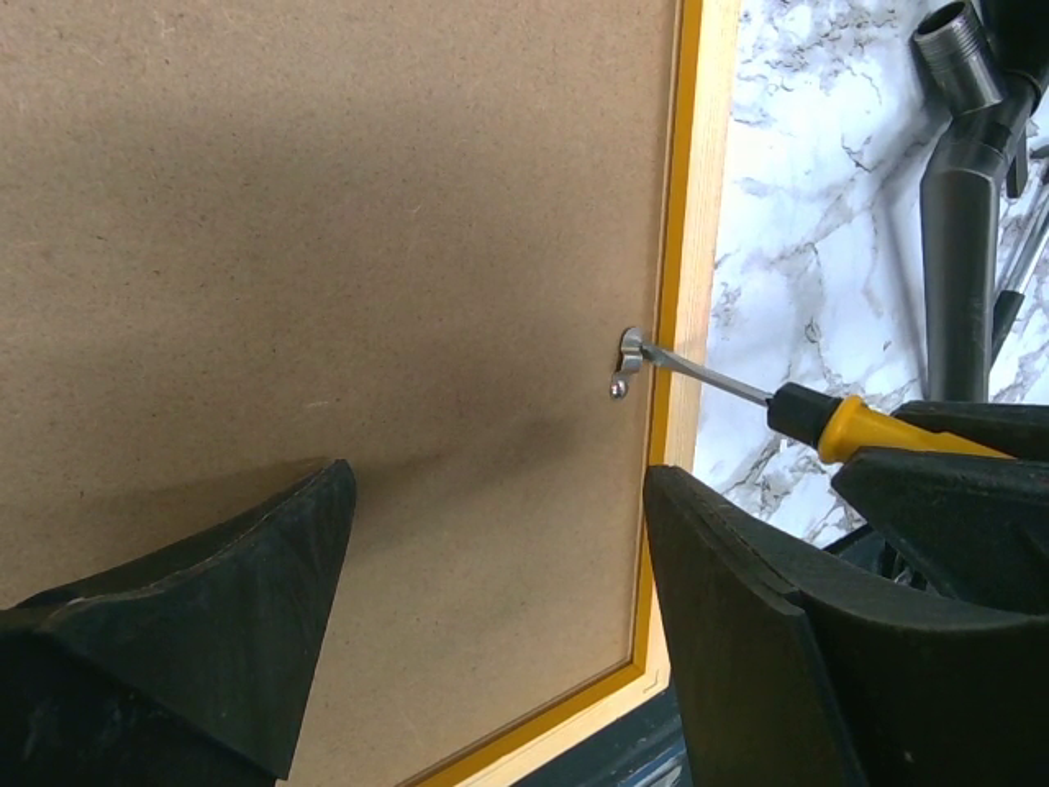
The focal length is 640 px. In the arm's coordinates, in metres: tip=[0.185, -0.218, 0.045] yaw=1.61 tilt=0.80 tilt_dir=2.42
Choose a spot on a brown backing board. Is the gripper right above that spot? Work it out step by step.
Brown backing board: at (307, 233)
Spot straight below the gripper: (451, 449)
Offset right in the picture ≈ -0.032 m
Offset up in the picture ≈ 0.056 m
Picture right, in the arm's axes = (cos(yaw), sin(yaw)) = (cos(1.61), sin(1.61)) = (-0.039, 0.999)
Picture up, in the arm's axes = (-sin(yaw), cos(yaw)) = (-0.999, -0.039)
Move = offset right * picture right + offset up * picture up = -0.032 * (-0.039, 0.999) + 0.056 * (-0.999, -0.039) = (-0.055, -0.034) m
Goal = tip + move = (0.185, -0.218) + (-0.055, -0.034) = (0.130, -0.252) m
Length of the move = sqrt((-0.055)^2 + (-0.034)^2) = 0.065 m
Lined up (within 0.02 m)? 0.065 >= 0.02, so no
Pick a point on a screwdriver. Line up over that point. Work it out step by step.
Screwdriver: at (836, 425)
Spot straight below the gripper: (451, 449)
Offset right in the picture ≈ 0.070 m
Offset up in the picture ≈ 0.010 m
Picture right, in the arm's axes = (cos(yaw), sin(yaw)) = (cos(1.61), sin(1.61)) = (-0.039, 0.999)
Picture up, in the arm's axes = (-sin(yaw), cos(yaw)) = (-0.999, -0.039)
Move = offset right * picture right + offset up * picture up = 0.070 * (-0.039, 0.999) + 0.010 * (-0.999, -0.039) = (-0.013, 0.070) m
Goal = tip + move = (0.185, -0.218) + (-0.013, 0.070) = (0.172, -0.148) m
Length of the move = sqrt((-0.013)^2 + 0.070^2) = 0.071 m
Lined up before the move (within 0.02 m)? 0.071 >= 0.02, so no
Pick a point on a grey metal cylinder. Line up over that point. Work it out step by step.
Grey metal cylinder: at (953, 45)
Spot straight below the gripper: (451, 449)
Offset right in the picture ≈ 0.215 m
Offset up in the picture ≈ 0.116 m
Picture right, in the arm's axes = (cos(yaw), sin(yaw)) = (cos(1.61), sin(1.61)) = (-0.039, 0.999)
Picture up, in the arm's axes = (-sin(yaw), cos(yaw)) = (-0.999, -0.039)
Move = offset right * picture right + offset up * picture up = 0.215 * (-0.039, 0.999) + 0.116 * (-0.999, -0.039) = (-0.124, 0.210) m
Goal = tip + move = (0.185, -0.218) + (-0.124, 0.210) = (0.061, -0.008) m
Length of the move = sqrt((-0.124)^2 + 0.210^2) = 0.244 m
Lined up before the move (within 0.02 m)? 0.244 >= 0.02, so no
